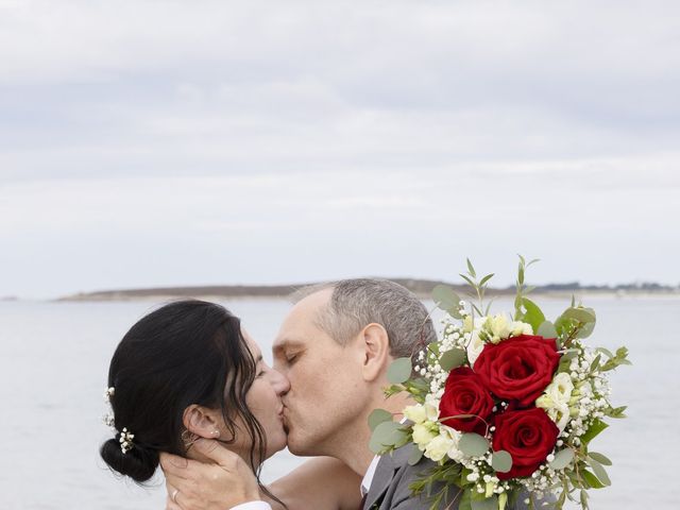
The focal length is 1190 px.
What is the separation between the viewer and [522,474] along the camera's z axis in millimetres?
3697

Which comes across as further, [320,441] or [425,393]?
[320,441]

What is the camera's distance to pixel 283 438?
188 inches

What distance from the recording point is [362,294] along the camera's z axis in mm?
4801

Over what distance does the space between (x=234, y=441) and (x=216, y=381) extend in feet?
0.83

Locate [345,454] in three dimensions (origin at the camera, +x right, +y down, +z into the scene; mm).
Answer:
(24, 818, 4871)

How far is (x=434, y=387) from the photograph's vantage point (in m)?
3.89

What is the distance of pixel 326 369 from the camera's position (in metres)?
4.77

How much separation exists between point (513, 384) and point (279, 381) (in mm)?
1402

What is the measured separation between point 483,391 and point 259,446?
1.21 m

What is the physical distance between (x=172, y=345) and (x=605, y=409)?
5.30 ft

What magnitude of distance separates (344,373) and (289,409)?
0.99 feet

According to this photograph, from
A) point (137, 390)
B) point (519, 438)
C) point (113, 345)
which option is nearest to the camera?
point (519, 438)

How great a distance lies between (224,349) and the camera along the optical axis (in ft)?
14.8

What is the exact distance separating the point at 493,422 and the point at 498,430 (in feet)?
0.20

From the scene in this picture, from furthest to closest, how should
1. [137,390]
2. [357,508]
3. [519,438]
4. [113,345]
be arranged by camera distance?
[113,345] > [357,508] > [137,390] > [519,438]

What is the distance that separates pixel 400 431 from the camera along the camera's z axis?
4.01 meters

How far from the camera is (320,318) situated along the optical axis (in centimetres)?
481

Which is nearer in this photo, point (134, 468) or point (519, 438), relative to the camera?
point (519, 438)

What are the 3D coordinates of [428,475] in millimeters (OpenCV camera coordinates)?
(294, 731, 3932)

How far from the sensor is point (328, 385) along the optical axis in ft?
15.6

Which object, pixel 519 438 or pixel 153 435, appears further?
pixel 153 435

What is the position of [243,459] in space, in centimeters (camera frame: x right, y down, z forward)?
(-37, 79, 458)
